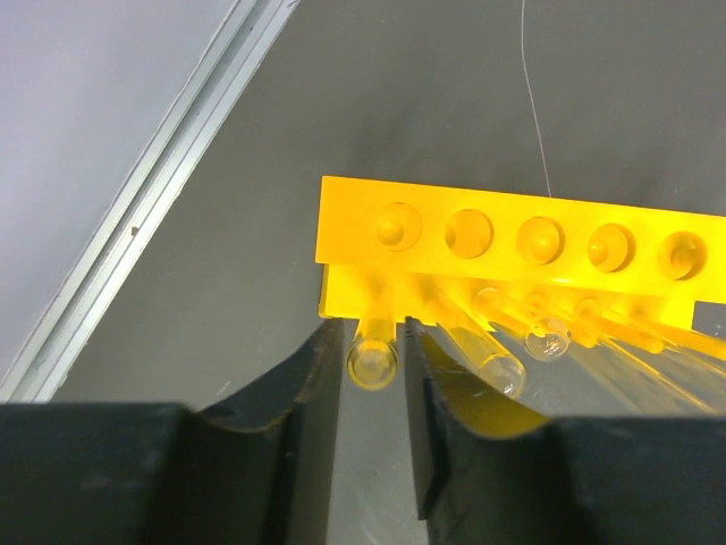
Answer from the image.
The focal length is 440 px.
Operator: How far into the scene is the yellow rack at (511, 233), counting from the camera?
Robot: 19.8 centimeters
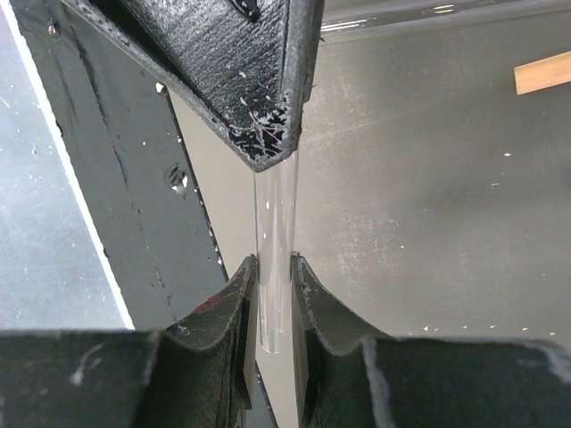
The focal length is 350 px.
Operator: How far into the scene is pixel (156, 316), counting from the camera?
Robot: 30.4 centimeters
